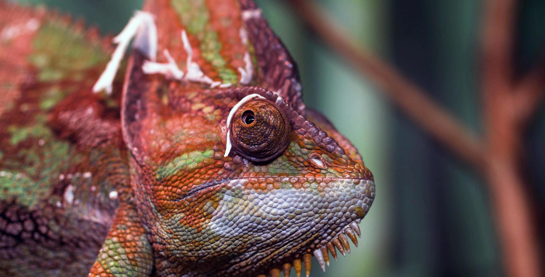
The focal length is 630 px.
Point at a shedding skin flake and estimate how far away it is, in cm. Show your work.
Position in the image: (123, 40)
Edge pixels: (96, 92), (152, 16)
Size in pixels = sqrt((152 - 96)**2 + (92 - 16)**2) = 94 px
Physical size ~ 1.7 cm
Distance = focal length * physical size / size in pixels = 630 * 1.7 / 94 = 11.4 cm
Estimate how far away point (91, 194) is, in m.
0.110
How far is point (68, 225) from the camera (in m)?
0.111
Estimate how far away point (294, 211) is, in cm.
9.8
